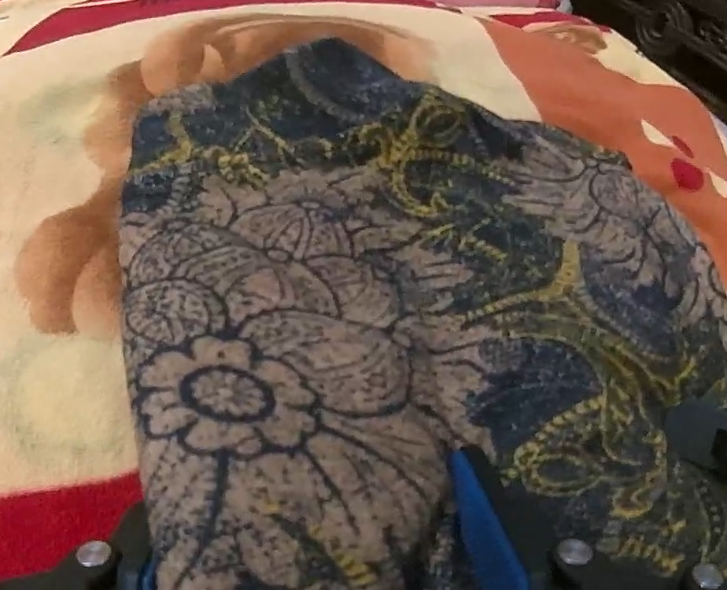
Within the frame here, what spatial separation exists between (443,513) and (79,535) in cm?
8.7

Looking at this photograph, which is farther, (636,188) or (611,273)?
(636,188)

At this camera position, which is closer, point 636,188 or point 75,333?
point 75,333

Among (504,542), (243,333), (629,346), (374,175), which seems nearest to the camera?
(504,542)

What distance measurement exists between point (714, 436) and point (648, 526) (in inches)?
1.49

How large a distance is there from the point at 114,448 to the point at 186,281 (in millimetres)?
49

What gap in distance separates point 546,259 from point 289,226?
0.076 metres

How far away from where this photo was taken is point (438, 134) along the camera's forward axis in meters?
0.154

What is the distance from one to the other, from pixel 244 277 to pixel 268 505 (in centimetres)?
5.3

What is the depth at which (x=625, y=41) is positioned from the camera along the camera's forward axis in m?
0.434

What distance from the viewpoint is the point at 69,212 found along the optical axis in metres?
0.150

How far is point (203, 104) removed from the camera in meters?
0.146

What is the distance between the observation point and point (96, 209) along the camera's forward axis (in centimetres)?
15.2

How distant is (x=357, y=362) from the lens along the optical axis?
0.329ft

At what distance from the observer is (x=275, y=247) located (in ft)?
0.384

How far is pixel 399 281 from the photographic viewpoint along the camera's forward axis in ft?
0.412

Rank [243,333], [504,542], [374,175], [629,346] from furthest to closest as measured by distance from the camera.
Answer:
[374,175] → [629,346] → [243,333] → [504,542]

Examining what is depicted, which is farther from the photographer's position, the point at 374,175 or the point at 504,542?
the point at 374,175

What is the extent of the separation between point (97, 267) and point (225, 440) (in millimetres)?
93

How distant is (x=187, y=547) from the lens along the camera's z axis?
6.5 centimetres

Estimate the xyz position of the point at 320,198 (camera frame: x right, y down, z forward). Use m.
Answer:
(-0.012, -0.027, 0.133)

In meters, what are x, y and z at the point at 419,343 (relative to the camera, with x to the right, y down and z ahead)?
(0.014, 0.012, 0.116)

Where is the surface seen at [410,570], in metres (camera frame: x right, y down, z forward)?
(0.009, 0.050, 0.078)
